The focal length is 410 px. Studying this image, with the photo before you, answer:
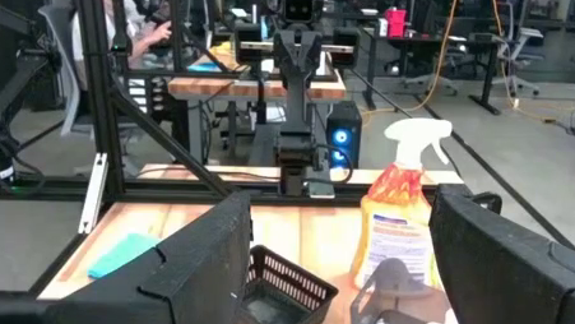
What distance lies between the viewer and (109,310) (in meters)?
0.046

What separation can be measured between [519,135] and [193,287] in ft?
13.541

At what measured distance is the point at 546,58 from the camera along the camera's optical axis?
463.2 centimetres

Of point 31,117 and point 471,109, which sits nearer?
point 31,117

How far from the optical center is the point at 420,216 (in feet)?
1.830

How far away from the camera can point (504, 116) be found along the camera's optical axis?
4.085m

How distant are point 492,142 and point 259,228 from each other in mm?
3249

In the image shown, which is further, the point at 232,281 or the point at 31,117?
the point at 31,117

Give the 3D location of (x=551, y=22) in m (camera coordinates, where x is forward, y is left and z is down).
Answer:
(4.462, -2.991, -1.582)

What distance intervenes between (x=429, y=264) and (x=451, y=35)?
13.795 ft

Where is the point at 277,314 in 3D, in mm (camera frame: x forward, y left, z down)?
(578, 13, 208)

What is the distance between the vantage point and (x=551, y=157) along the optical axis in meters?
3.163

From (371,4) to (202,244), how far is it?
4.506 metres

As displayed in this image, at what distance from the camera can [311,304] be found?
22.63 inches

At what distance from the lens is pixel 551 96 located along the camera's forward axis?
4653 millimetres

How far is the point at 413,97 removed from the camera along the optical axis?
14.835ft

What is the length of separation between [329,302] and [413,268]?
0.446 ft

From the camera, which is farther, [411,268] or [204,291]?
[411,268]

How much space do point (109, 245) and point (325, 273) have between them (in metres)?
0.366

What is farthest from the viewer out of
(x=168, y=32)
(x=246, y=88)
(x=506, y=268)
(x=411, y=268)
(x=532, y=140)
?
(x=532, y=140)

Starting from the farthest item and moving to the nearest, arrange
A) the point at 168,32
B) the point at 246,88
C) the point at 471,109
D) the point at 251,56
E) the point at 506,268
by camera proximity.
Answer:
1. the point at 471,109
2. the point at 168,32
3. the point at 246,88
4. the point at 251,56
5. the point at 506,268

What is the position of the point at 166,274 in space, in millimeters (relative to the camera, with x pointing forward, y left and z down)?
(67, 19, 18)

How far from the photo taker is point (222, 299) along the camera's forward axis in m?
0.083
